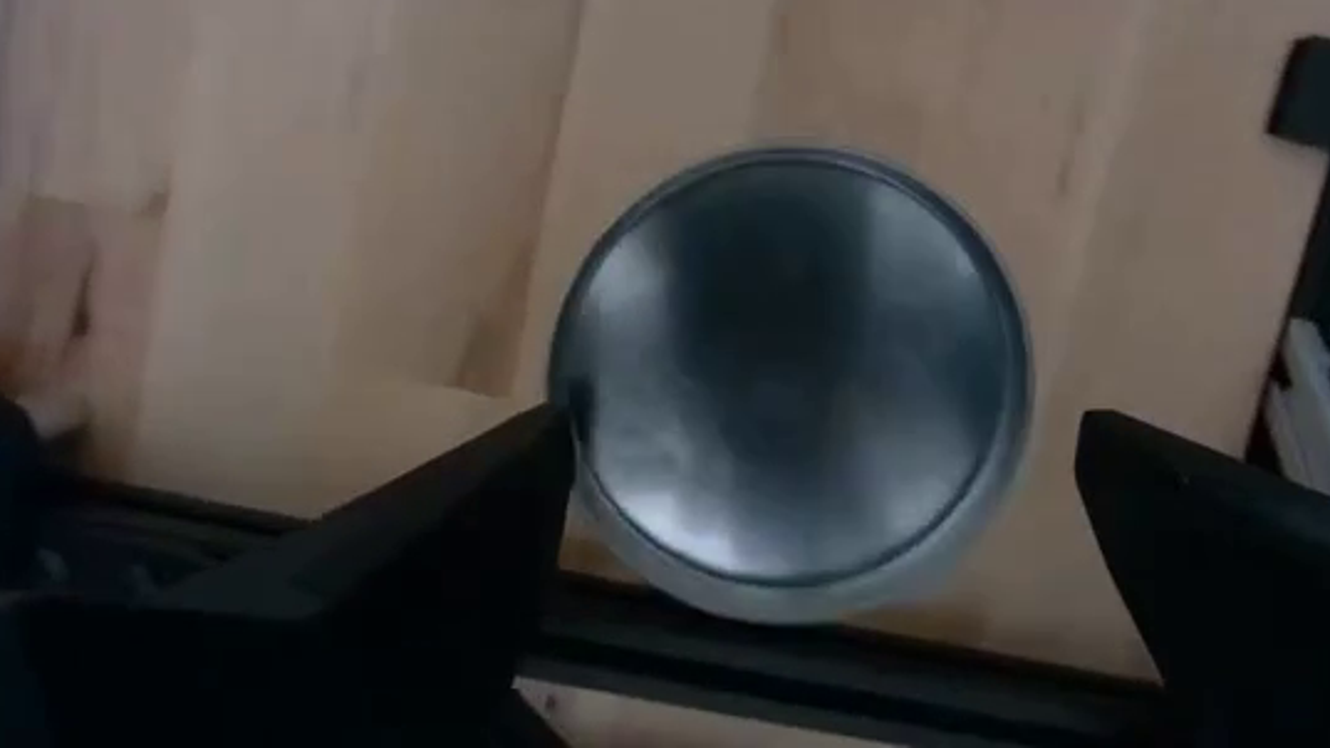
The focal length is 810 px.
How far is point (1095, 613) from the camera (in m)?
0.224
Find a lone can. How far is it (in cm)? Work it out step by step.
Location: (788, 372)
Edge pixels: (731, 153), (853, 613)
Size in pixels = sqrt((853 - 731)^2 + (613 - 153)^2) = 476 px
Actual size ≈ 6.8 cm
Distance = focal length * actual size / size in pixels = 810 * 6.8 / 476 = 11.6 cm
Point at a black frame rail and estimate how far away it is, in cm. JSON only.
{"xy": [783, 687], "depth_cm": 20.6}
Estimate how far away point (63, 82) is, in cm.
19.7
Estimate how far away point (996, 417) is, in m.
0.113
